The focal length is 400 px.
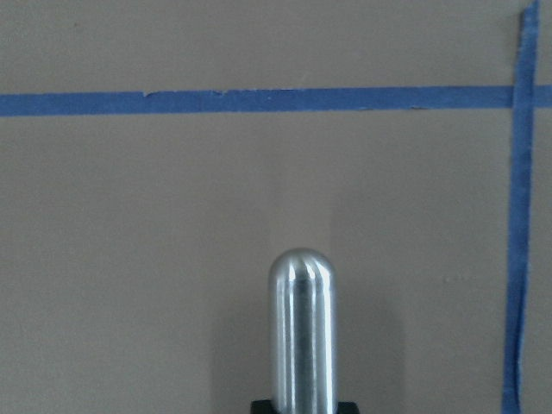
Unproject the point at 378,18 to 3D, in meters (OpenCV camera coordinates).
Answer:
(0.045, -0.084, 0.177)

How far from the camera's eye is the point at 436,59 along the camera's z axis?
0.585ft

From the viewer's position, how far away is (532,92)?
18.0cm

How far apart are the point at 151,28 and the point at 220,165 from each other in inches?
2.65

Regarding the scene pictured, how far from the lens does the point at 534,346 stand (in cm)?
18.8

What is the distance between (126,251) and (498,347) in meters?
0.179

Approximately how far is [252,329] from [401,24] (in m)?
0.153

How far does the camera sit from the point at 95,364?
188 millimetres

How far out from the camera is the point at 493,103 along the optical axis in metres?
0.180

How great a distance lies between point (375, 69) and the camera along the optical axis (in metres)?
0.179

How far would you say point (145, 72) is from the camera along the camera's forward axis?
179 millimetres

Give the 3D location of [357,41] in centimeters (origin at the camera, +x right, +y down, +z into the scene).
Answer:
(3.6, -7.4, 17.8)

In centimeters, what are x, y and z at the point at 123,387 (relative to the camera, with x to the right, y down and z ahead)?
(-7.2, 8.4, 18.9)

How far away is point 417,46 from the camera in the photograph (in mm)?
178

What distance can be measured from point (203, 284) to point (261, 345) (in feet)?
0.130

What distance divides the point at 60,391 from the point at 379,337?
0.501 ft

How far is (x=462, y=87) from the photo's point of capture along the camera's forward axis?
0.179 metres

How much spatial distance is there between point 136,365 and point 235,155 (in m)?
0.108
